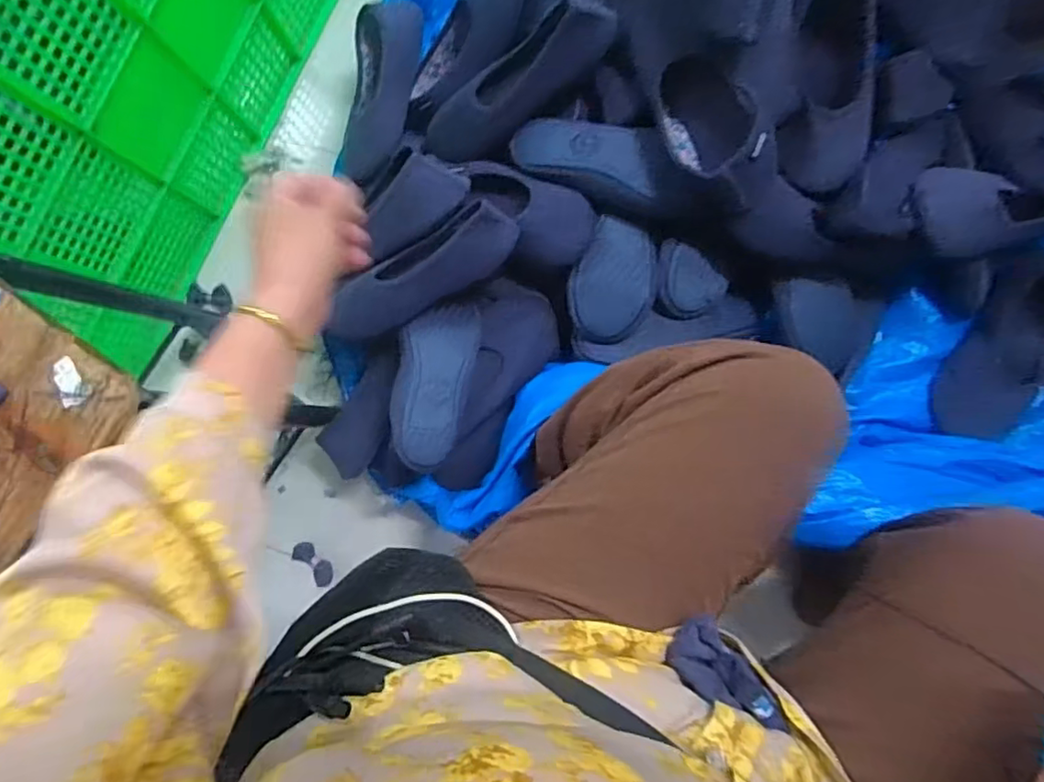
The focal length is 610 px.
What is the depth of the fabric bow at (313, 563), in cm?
89.0
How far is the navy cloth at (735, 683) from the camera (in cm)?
36.3
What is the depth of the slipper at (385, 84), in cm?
86.3
